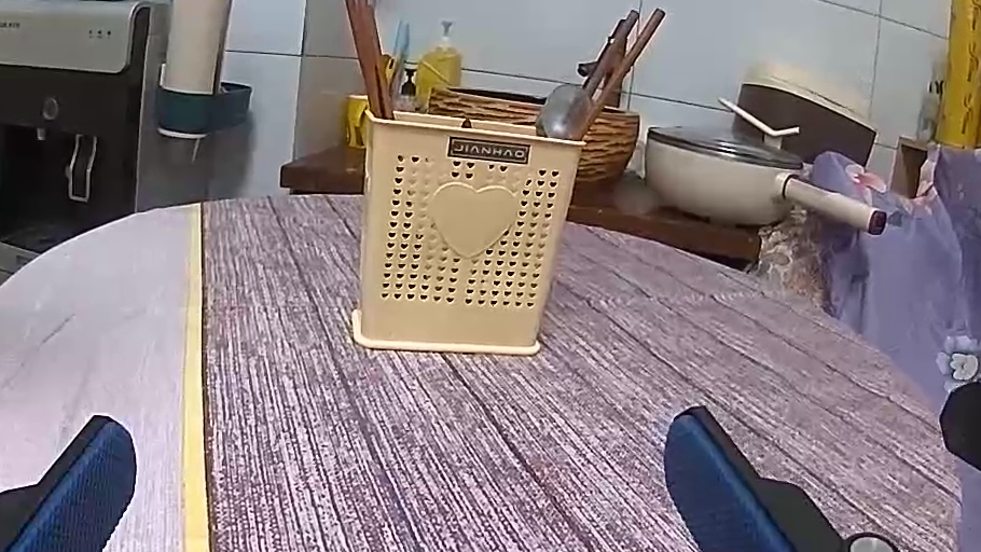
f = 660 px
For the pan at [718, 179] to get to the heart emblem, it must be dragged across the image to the left.
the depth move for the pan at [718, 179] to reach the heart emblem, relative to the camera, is closer
